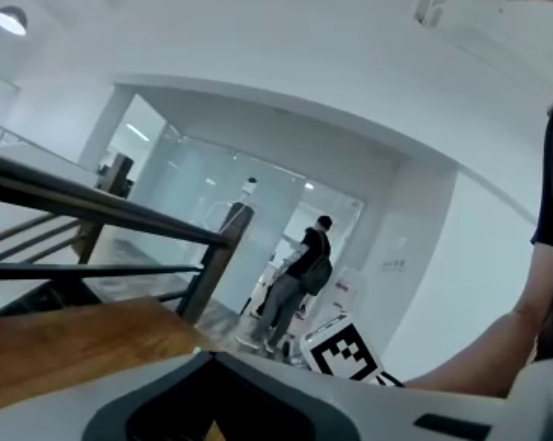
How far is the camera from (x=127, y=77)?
2.10 m

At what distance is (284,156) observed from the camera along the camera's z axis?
372.4cm

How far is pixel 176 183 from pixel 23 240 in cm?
296.0

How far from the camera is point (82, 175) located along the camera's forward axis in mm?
1670

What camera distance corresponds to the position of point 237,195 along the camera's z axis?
382.3 cm

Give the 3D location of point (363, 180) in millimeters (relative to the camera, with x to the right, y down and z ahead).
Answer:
(1329, -608, 3553)

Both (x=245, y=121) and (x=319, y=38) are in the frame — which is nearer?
(x=319, y=38)

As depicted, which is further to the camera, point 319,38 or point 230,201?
point 230,201

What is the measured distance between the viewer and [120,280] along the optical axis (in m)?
2.20

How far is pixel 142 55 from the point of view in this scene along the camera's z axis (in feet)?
6.62

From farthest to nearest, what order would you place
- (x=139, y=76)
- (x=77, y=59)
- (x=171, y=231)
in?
(x=77, y=59) → (x=139, y=76) → (x=171, y=231)

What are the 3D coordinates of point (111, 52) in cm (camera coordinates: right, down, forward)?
(-200.3, -233.4, 215.0)

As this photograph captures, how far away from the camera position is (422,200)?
6.763 feet

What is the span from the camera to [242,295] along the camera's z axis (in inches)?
139.17

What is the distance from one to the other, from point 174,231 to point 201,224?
3069 millimetres

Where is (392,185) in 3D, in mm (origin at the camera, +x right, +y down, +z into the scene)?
(1768, -543, 3504)

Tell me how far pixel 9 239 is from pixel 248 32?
2.85 meters

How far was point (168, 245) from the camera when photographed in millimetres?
3709

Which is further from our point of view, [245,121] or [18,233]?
[245,121]

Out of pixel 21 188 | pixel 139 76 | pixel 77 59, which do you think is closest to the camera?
pixel 21 188

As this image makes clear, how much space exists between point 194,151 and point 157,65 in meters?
2.19

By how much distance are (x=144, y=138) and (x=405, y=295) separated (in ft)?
19.41

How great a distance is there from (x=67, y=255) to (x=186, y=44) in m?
2.56
